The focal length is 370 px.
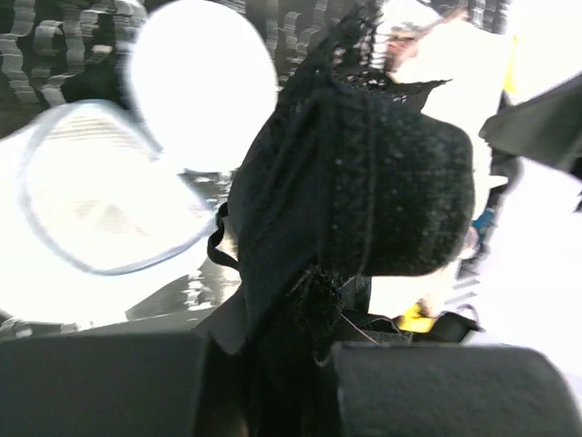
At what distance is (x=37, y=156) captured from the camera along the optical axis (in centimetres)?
27.3

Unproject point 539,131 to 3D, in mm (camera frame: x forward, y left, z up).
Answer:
(229, -153, 53)

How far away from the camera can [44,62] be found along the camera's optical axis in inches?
11.74

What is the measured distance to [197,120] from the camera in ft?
1.206

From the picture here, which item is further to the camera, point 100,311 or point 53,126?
point 100,311

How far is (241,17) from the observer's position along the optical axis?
384 millimetres

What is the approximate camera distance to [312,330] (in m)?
0.073

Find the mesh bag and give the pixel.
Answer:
[97, 197]

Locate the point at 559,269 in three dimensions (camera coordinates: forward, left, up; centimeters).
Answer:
(71.3, -51.9, -9.9)

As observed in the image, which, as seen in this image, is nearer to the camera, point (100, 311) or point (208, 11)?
point (100, 311)

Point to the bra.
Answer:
(365, 183)

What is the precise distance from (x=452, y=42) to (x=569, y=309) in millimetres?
583

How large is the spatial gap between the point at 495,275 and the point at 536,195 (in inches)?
7.56

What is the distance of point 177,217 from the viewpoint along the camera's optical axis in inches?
13.74

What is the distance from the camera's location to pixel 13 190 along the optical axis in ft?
0.919

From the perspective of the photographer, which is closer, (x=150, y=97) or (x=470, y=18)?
(x=150, y=97)

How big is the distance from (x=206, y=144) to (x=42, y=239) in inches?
6.65

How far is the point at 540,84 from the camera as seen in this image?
0.723 m

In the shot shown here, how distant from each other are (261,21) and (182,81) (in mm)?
123
